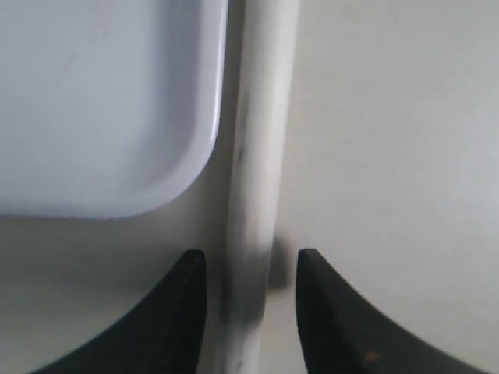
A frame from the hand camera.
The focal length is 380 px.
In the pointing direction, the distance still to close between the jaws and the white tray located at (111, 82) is 0.010 meters.
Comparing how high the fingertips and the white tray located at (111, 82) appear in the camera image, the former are lower.
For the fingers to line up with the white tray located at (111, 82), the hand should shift 0.040 meters to the left.
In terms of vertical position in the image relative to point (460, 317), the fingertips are further up.
